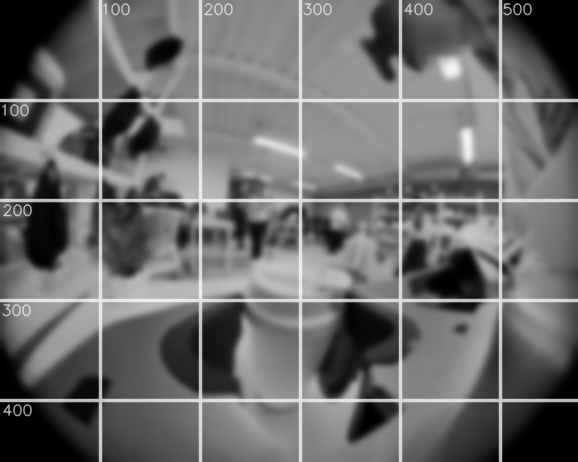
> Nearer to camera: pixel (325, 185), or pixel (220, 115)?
pixel (220, 115)
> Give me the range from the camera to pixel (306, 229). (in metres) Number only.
4.94
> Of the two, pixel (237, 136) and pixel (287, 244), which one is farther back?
pixel (287, 244)
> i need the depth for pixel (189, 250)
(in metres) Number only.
2.58
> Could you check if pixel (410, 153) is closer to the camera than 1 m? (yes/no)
no
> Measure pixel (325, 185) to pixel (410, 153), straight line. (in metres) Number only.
3.58
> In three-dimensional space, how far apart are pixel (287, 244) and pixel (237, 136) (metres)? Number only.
3.22
